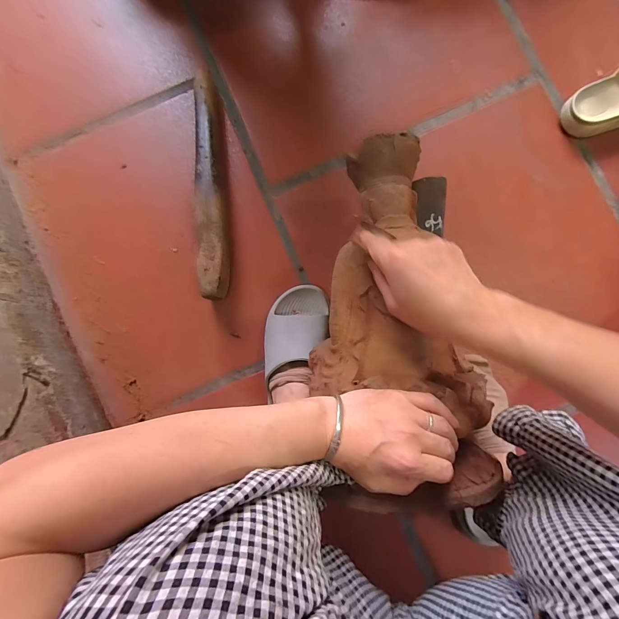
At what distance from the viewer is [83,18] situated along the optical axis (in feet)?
2.144

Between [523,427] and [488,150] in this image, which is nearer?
[523,427]

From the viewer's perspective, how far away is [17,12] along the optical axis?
2.186ft

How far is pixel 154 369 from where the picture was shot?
22.21 inches

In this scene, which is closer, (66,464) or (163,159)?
(66,464)

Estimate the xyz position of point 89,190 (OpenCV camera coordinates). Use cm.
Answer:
(-40.2, -21.8, 60.3)

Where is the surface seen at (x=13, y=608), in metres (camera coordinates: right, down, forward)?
(-0.116, 0.117, 0.129)

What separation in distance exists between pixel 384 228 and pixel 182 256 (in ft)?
1.219

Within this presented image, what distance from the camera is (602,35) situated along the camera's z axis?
0.566m

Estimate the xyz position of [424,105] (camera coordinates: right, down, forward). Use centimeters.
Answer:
(20.6, -36.5, 59.1)

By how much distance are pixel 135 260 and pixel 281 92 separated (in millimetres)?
407

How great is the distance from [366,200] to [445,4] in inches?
19.23

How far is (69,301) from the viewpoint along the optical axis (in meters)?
0.585

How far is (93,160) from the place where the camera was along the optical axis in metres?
0.602

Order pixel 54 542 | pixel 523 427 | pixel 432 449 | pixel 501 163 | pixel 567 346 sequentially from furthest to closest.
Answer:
pixel 501 163
pixel 523 427
pixel 432 449
pixel 567 346
pixel 54 542

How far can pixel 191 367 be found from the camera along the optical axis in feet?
1.846

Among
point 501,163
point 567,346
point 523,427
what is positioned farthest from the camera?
point 501,163

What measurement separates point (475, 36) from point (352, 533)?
2.885 ft

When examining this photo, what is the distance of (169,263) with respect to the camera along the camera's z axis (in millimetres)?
572

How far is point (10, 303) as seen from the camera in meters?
0.502

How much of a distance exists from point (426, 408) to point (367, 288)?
130mm

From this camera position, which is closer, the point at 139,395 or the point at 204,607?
the point at 204,607

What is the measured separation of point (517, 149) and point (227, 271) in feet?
1.705
